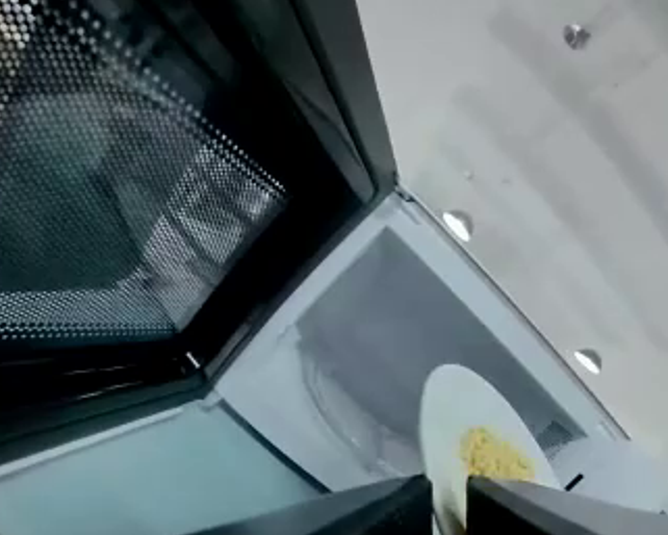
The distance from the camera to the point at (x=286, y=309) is 25.8 centimeters.
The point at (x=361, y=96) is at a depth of 13.3 centimeters.
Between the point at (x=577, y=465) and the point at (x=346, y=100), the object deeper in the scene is the point at (x=577, y=465).
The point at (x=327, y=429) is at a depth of 27.6 centimeters.
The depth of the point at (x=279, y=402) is 27.6 centimeters.
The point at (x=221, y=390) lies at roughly 26.9 centimeters from the camera.
